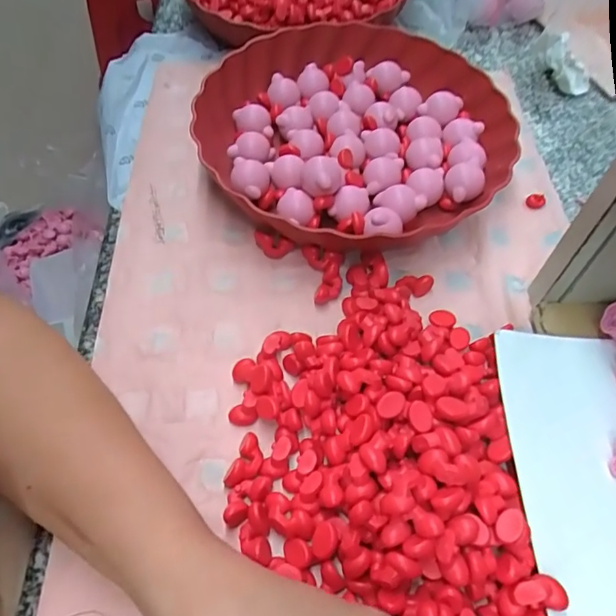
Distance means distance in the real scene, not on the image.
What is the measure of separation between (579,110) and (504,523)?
15.50 inches

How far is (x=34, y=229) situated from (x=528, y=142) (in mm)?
1038

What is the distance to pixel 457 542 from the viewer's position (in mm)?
252

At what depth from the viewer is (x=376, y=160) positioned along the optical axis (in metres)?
0.39

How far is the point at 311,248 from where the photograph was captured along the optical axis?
0.37 metres

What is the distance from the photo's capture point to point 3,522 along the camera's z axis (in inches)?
12.51

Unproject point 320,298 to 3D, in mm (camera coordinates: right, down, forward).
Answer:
(9, -6, 354)

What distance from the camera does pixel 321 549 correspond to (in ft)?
0.85

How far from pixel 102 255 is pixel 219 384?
13.8cm

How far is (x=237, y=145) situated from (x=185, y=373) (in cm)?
18.4

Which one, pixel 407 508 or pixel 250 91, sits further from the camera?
pixel 250 91

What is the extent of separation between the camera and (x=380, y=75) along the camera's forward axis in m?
0.45

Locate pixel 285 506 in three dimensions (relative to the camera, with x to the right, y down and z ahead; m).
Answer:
(-0.012, 0.107, 0.277)

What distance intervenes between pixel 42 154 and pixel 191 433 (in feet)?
3.31

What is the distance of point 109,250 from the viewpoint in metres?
0.38

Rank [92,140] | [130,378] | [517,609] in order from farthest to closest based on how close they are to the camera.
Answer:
[92,140] → [130,378] → [517,609]

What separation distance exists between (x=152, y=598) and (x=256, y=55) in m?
0.40

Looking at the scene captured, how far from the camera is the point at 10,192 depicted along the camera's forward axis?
1177 mm

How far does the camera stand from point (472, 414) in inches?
11.36

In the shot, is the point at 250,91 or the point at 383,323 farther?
the point at 250,91

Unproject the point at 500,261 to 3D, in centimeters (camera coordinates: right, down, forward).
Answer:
(14.1, -3.4, 38.0)

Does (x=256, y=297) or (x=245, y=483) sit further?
(x=256, y=297)

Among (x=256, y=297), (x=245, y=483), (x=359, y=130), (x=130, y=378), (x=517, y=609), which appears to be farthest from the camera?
(x=359, y=130)
